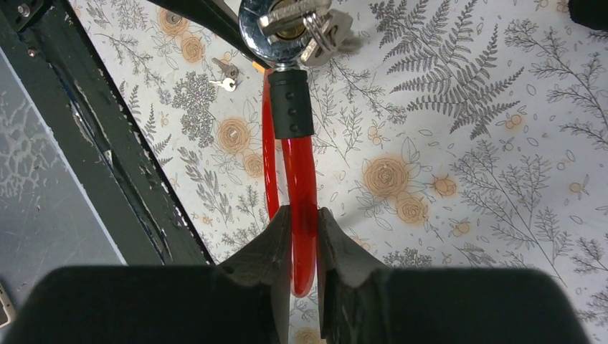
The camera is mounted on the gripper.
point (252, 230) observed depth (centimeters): 36.3
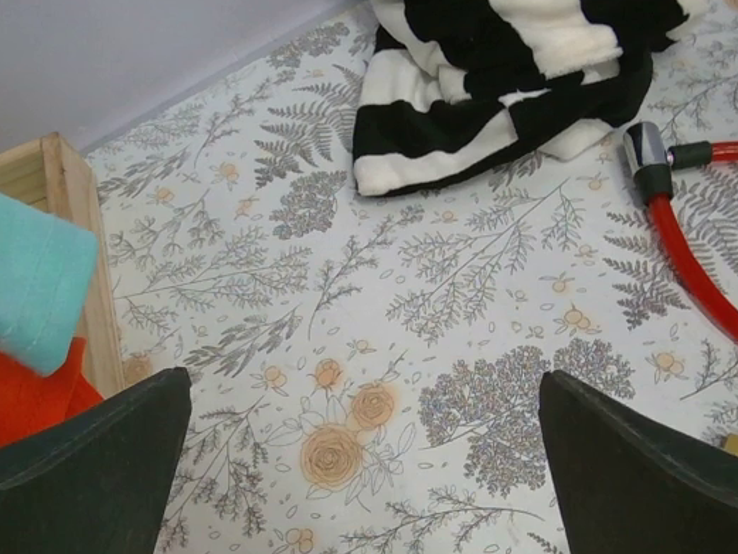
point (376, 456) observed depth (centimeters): 36.8
